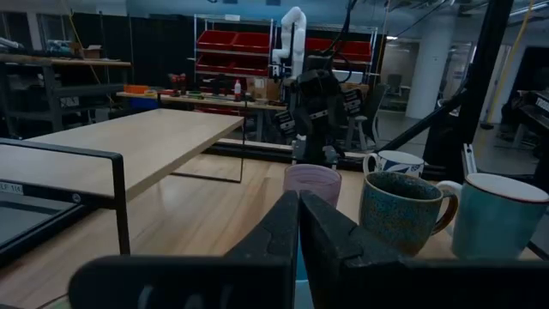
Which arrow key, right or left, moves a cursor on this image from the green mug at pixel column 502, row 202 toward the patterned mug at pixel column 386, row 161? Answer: Left.
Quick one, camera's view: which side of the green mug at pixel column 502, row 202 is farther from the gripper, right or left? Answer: Right.
